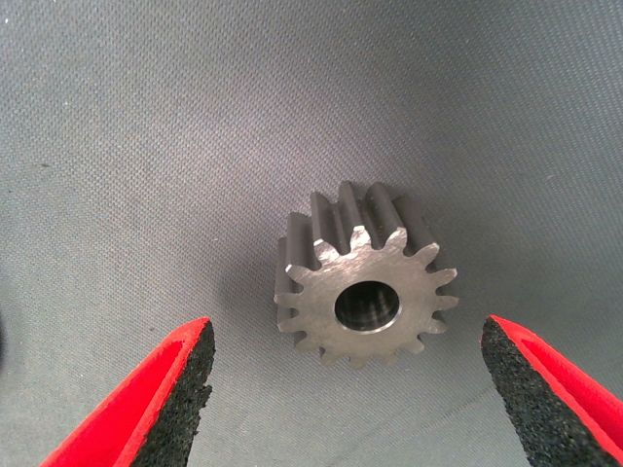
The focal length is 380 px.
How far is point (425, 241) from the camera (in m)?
0.078
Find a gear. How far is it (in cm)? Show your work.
Position in the image: (382, 279)
Endpoints: (276, 272), (453, 278)
Apparent span = √((453 − 276)² + (278 − 272)²) = 177 px
Physical span ≈ 4.0 cm
Distance = focal length × physical span ÷ apparent span = 380 × 4.0 ÷ 177 = 8.6 cm
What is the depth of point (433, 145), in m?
0.091
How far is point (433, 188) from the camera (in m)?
0.097
